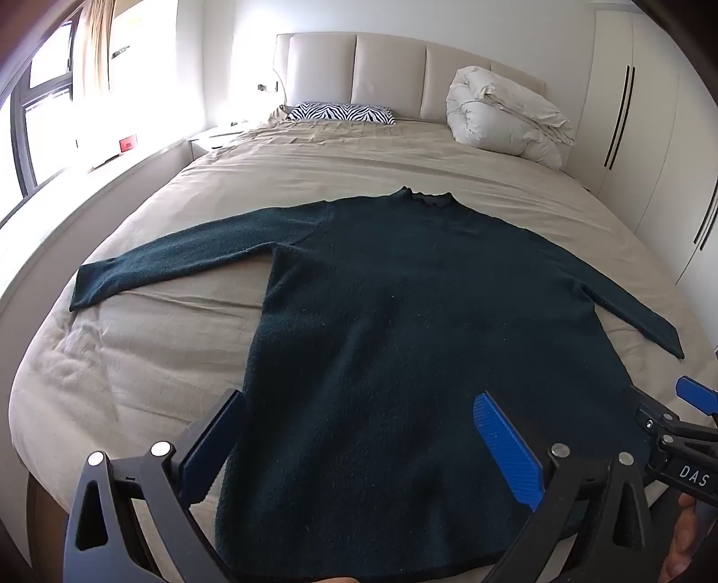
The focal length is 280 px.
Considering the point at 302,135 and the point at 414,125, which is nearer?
the point at 302,135

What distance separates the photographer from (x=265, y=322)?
0.264 metres

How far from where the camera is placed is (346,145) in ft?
2.816

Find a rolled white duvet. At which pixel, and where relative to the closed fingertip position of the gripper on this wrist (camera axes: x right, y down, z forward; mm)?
[502,116], offset (682, -958, 806)

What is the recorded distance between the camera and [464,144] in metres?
1.097

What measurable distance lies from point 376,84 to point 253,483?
1.992 m

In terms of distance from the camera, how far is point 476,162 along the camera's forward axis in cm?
85.2

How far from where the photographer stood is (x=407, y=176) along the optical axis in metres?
0.611

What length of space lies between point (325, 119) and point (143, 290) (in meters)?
1.430

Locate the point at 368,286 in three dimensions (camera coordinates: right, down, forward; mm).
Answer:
(11, -28, 321)

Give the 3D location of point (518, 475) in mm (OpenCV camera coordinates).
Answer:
(48, 50, 62)

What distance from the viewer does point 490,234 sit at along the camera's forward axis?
0.449m

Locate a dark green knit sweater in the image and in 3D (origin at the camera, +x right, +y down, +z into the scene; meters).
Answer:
(404,314), at (0.049, 0.004, 0.297)

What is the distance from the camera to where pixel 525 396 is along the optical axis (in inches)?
9.11

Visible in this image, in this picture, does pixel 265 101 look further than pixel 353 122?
Yes

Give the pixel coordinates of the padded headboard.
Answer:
(390, 67)

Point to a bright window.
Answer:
(44, 111)

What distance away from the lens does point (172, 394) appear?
0.199 meters

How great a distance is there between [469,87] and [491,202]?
41.35 inches

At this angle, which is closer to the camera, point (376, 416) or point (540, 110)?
point (376, 416)

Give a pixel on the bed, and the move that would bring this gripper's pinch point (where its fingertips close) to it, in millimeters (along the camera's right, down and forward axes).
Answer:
(135,359), offset (-234, 16, 84)

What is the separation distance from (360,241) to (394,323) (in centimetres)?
15.3

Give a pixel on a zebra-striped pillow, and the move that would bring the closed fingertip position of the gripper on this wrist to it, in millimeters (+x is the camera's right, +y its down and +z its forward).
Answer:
(342, 111), offset (-96, -1173, 1145)
